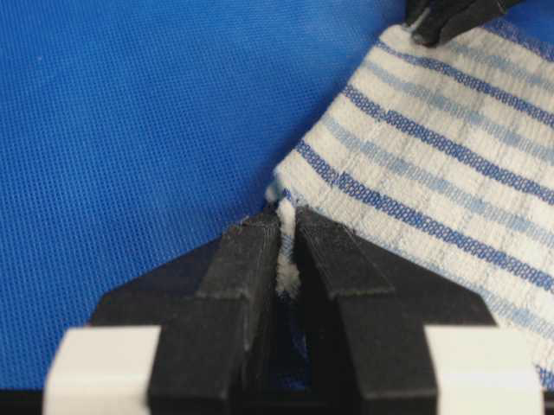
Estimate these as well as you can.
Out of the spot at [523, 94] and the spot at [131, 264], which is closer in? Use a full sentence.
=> From the camera's viewpoint, the closer of the spot at [523, 94] and the spot at [131, 264] is the spot at [131, 264].
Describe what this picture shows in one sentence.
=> Black gripper fingers with white parts at their sides are closed on the edge of a cream cloth with blue stripes, over a blue surface.
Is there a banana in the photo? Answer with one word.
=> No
